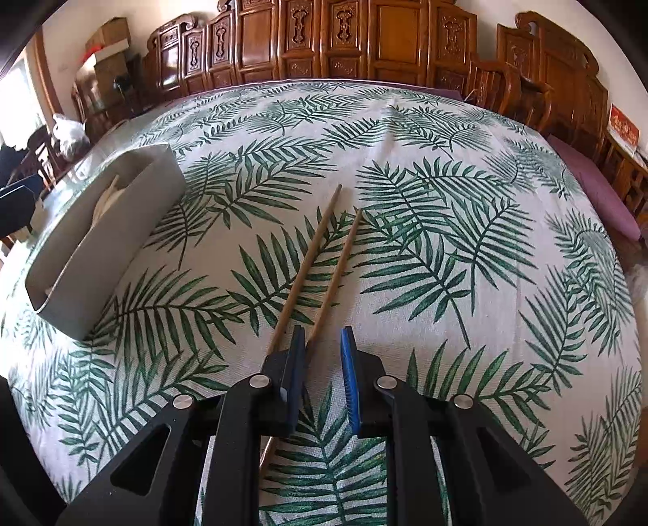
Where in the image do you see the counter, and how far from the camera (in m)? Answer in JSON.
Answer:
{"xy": [466, 202], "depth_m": 0.188}

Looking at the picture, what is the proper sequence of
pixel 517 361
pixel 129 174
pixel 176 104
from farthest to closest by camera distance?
pixel 176 104 > pixel 129 174 > pixel 517 361

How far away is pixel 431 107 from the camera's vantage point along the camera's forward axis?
34.0 cm

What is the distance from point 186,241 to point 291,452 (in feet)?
0.567

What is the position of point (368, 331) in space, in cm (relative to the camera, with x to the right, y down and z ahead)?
(2.6, 3.2, 13.4)

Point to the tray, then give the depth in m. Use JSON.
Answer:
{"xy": [122, 243], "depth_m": 0.162}

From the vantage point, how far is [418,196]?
195 mm

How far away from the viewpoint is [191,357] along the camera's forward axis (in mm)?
130

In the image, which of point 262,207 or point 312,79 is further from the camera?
point 312,79

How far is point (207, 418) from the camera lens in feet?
0.216

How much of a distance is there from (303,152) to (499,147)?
286mm

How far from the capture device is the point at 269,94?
0.419 m

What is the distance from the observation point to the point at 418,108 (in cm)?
33.3

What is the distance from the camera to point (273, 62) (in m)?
0.900

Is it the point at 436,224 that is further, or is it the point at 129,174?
the point at 129,174

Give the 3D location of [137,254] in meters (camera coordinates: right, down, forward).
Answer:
(-0.170, -0.017, 0.182)

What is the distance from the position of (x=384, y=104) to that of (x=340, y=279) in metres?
0.358

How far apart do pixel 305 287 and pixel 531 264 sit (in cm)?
18.0

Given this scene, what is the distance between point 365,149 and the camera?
0.245m
